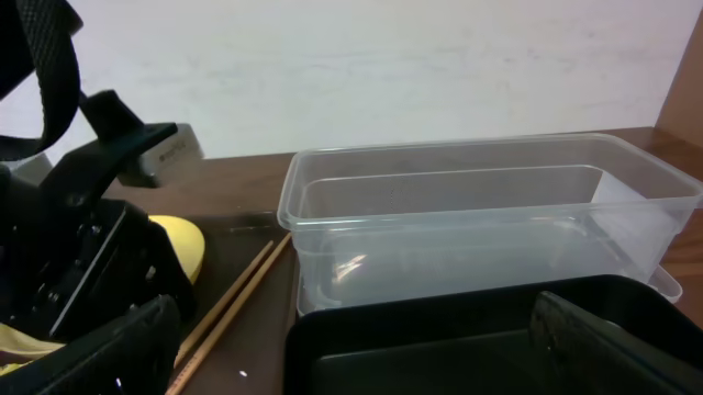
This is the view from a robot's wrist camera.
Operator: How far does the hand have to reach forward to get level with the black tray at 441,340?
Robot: About 13.1 centimeters
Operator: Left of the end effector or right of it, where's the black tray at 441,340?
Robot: Right
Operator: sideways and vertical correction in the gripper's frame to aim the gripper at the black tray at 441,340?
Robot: 7.0 centimeters to the right and 14.3 centimeters down
